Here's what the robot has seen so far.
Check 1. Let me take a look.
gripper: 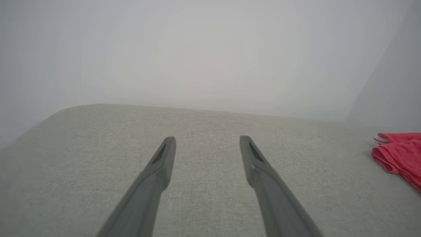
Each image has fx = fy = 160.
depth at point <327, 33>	50.5 centimeters.
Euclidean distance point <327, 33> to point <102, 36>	67.6 centimeters.
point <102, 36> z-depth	43.7 centimeters.
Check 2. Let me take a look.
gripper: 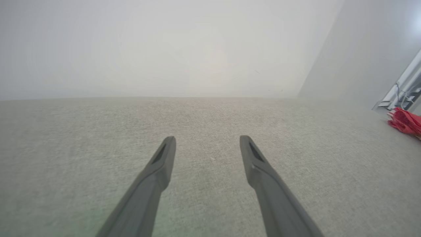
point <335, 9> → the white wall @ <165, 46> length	58.4 centimeters.
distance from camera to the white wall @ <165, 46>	39.1 centimeters.
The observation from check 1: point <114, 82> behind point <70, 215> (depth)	33.3 centimeters.
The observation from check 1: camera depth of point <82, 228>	16.1 centimeters.
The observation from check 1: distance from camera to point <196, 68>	51.0 centimeters.
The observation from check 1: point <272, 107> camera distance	61.6 centimeters.
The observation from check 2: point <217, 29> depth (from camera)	41.7 centimeters.
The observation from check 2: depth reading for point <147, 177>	7.3 centimeters.
